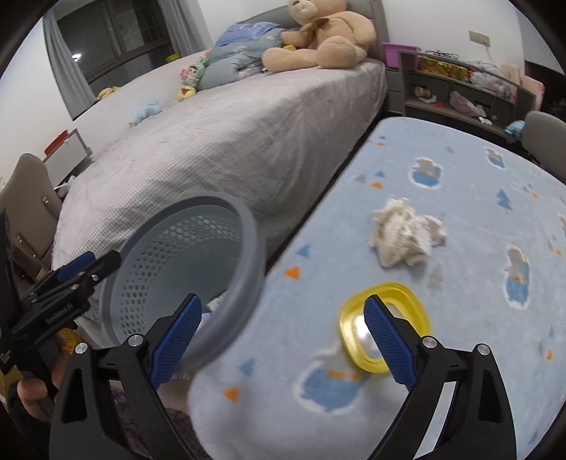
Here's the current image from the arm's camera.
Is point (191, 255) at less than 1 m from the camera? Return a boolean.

True

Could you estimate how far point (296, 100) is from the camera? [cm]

55.0 cm, roughly.

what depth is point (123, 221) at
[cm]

Approximately 32.0 cm.

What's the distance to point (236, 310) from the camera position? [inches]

The camera is 7.1 in from point (236, 310).

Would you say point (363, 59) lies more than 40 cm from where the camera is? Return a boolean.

True

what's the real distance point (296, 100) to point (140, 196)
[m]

Around 0.495 m.

